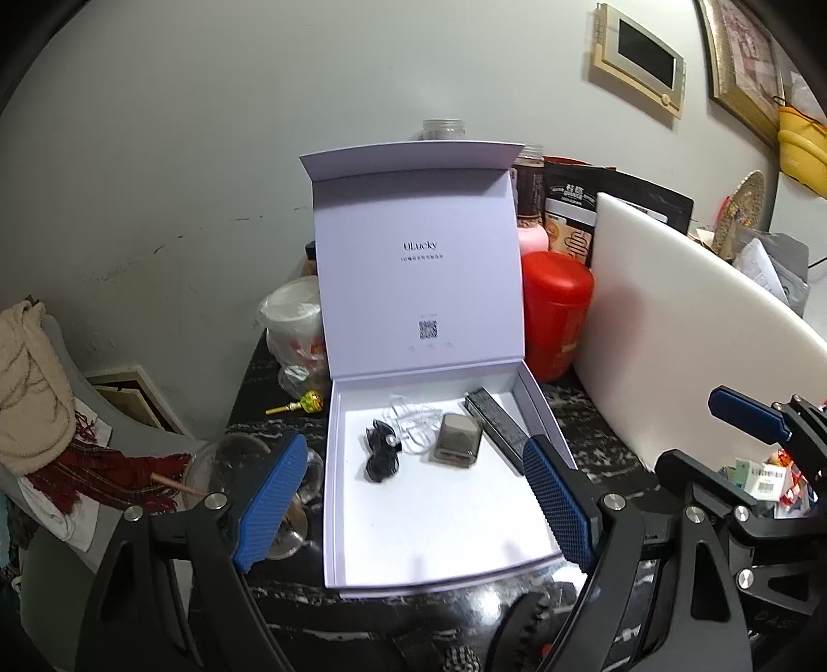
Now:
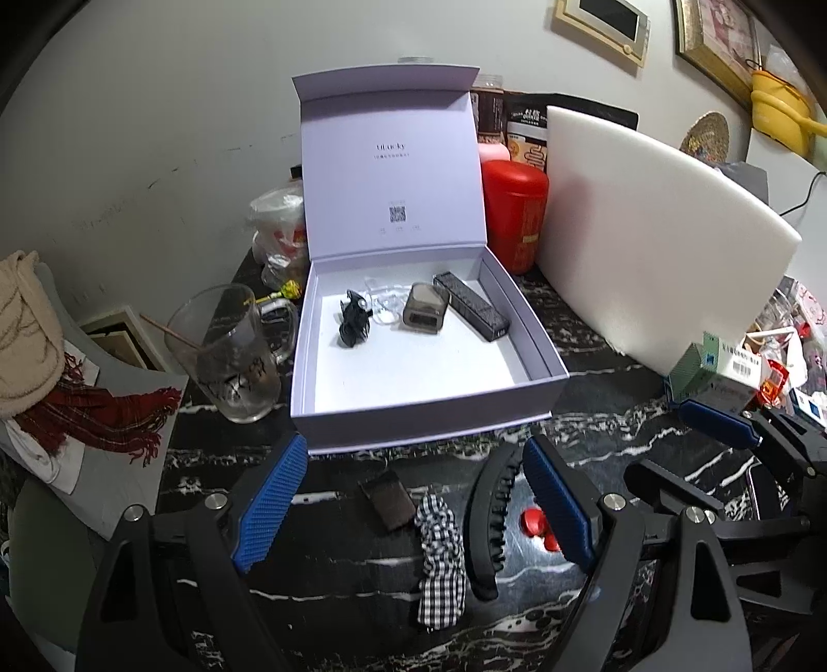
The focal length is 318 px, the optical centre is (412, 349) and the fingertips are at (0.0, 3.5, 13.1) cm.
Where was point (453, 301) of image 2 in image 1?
[486, 427]
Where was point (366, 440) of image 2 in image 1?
[397, 590]
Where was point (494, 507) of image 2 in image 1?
[515, 651]
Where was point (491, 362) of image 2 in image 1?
[523, 499]
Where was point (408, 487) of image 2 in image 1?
[436, 631]
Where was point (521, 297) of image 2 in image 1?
[555, 424]
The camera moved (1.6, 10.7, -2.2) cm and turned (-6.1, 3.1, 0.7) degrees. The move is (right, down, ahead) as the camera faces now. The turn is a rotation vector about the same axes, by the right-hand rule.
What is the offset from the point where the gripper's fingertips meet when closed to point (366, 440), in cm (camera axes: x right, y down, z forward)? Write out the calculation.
Match in image 1: (397, 590)
Lens distortion: too large to triangulate
Depth ≈ 25.5 cm
Right of the camera ≈ -3.8 cm
Down from the camera ≈ 7.5 cm
From the fingertips = (right, down, depth) - fingertips = (-3.8, 7.5, 25.5) - (0.0, 3.5, 13.1) = (-3.8, 4.0, 12.4) cm
Between the fingers? no
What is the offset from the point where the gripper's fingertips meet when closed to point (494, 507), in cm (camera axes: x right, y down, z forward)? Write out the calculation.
Match in image 1: (515, 651)
Lens distortion: too large to triangulate
Depth ≈ 20.8 cm
Right of the camera ≈ 6.1 cm
Down from the camera ≈ 11.7 cm
From the fingertips = (right, down, depth) - fingertips = (6.1, 11.7, 20.8) - (0.0, 3.5, 13.1) = (6.1, 8.2, 7.7) cm
Between the fingers? no
